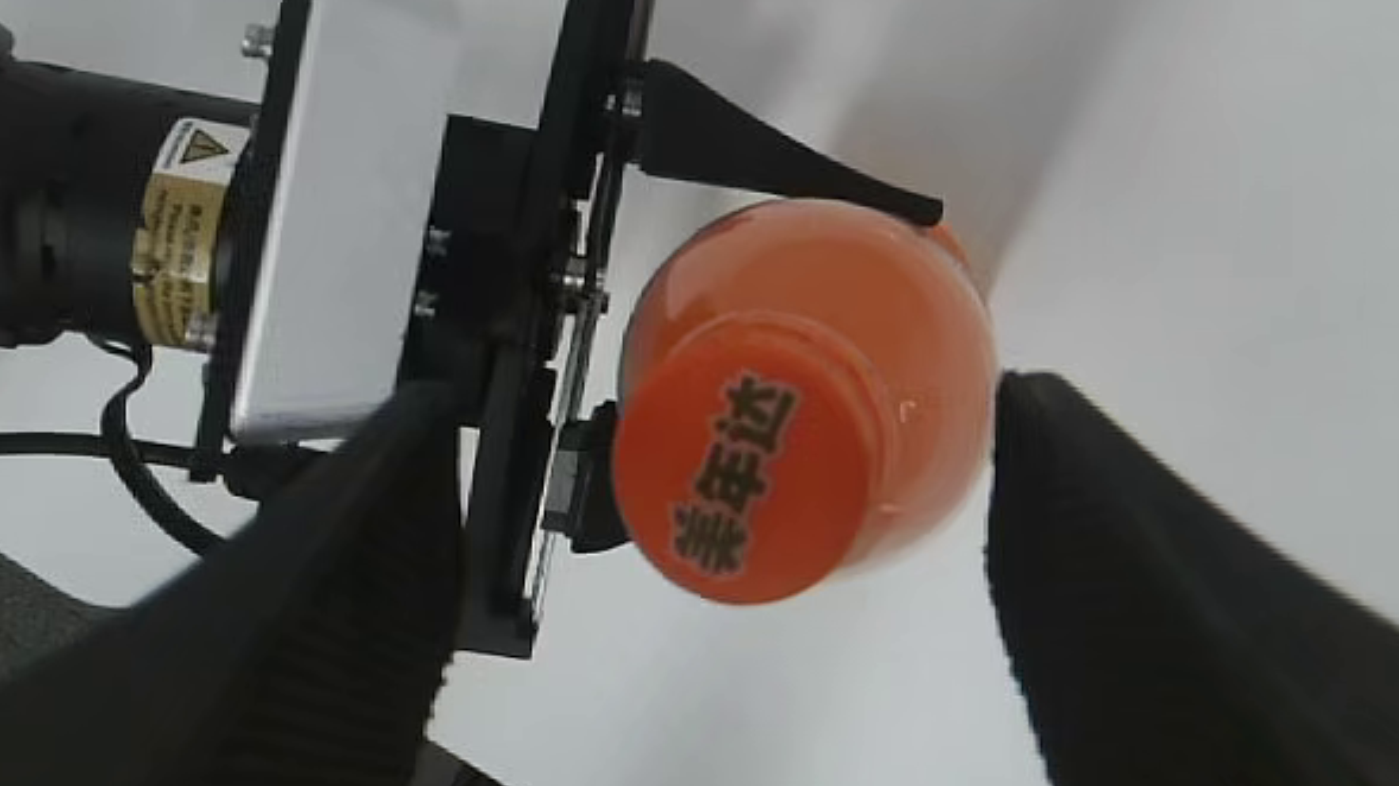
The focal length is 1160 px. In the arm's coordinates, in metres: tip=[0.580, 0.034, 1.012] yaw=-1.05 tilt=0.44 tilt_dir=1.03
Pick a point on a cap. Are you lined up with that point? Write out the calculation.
Cap: at (744, 473)
Where the gripper would land: (742, 457)
Offset right in the picture ≈ 0.000 m
Offset up in the picture ≈ -0.002 m
Picture right, in the arm's axes = (cos(yaw), sin(yaw)) = (cos(-1.05), sin(-1.05)) = (0.498, -0.867)
Picture up, in the arm's axes = (-sin(yaw), cos(yaw)) = (0.867, 0.498)
Move = offset right * picture right + offset up * picture up = 0.000 * (0.498, -0.867) + (-0.002) * (0.867, 0.498) = (-0.002, -0.001) m
New position = tip + move = (0.580, 0.034) + (-0.002, -0.001) = (0.578, 0.033) m
Distance to move = sqrt((-0.002)^2 + (-0.001)^2) = 0.002 m
Lined up (within 0.02 m)? 0.002 < 0.02, so yes
